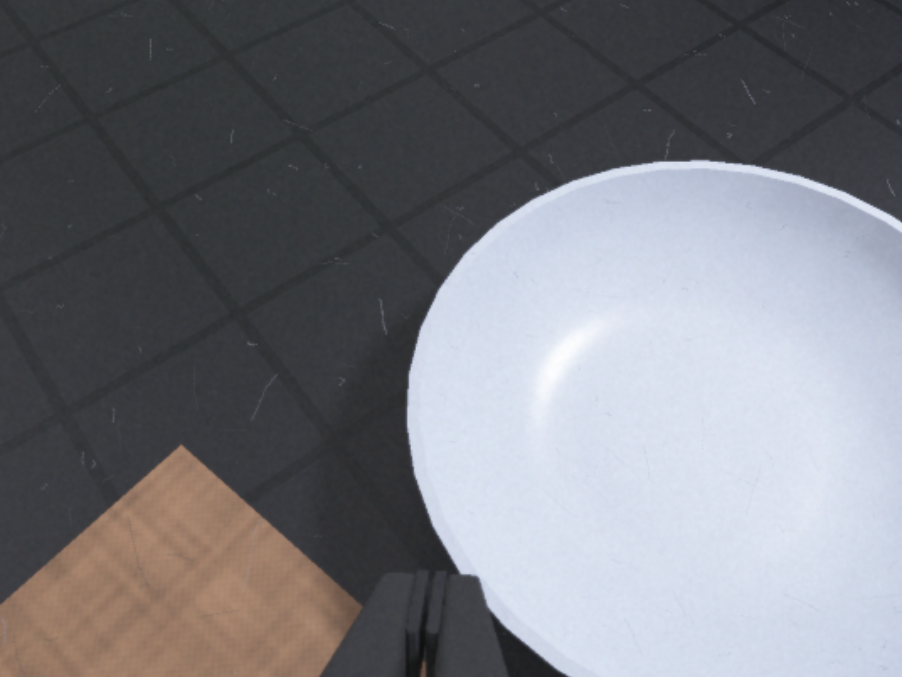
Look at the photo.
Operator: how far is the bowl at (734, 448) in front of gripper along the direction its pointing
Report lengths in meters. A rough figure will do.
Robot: Roughly 0.08 m.
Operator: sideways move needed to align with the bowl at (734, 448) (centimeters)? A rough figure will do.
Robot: That's 7 cm to the right.
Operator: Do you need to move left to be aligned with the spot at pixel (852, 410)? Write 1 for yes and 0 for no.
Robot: 0
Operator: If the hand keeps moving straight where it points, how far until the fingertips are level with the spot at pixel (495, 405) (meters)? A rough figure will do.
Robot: I'd say 0.08 m.
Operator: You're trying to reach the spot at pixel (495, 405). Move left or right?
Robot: I'd say right.
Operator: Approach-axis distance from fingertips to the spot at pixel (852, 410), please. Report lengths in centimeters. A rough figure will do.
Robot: About 9 cm, forward only.
